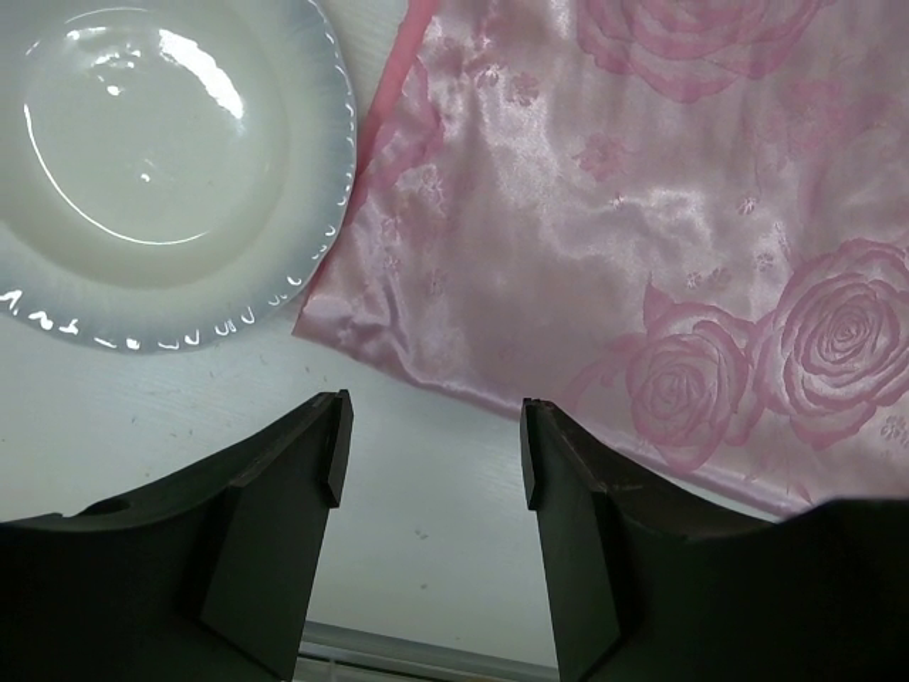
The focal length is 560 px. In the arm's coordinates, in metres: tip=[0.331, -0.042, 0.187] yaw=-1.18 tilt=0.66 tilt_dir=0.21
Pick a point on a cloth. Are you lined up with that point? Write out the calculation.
Cloth: pixel (639, 213)
Going straight down, the gripper lands at: (405, 307)
Error right in the picture ≈ 0.133 m
Error up in the picture ≈ 0.051 m
Picture right, in the arm's axes = (cos(yaw), sin(yaw)) = (cos(-1.18), sin(-1.18)) = (0.381, -0.925)
Picture up, in the arm's axes = (-sin(yaw), cos(yaw)) = (0.925, 0.381)
Move = error right · picture right + error up · picture up = 0.133 · (0.381, -0.925) + 0.051 · (0.925, 0.381) = (0.098, -0.104) m
New position = tip + move = (0.331, -0.042) + (0.098, -0.104) = (0.429, -0.146) m
Distance to move = √(0.098² + (-0.104)²) = 0.143 m
Lined up (within 0.02 m)? 0.143 ≥ 0.02, so no
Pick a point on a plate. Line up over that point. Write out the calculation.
Plate: pixel (172, 157)
Going straight down, the gripper lands at: (405, 307)
Error right in the picture ≈ -0.117 m
Error up in the picture ≈ 0.078 m
Picture right, in the arm's axes = (cos(yaw), sin(yaw)) = (cos(-1.18), sin(-1.18)) = (0.381, -0.925)
Picture up, in the arm's axes = (-sin(yaw), cos(yaw)) = (0.925, 0.381)
Move = error right · picture right + error up · picture up = -0.117 · (0.381, -0.925) + 0.078 · (0.925, 0.381) = (0.028, 0.138) m
New position = tip + move = (0.331, -0.042) + (0.028, 0.138) = (0.359, 0.096) m
Distance to move = √(0.028² + 0.138²) = 0.141 m
Lined up already (within 0.02 m)? 0.141 ≥ 0.02, so no
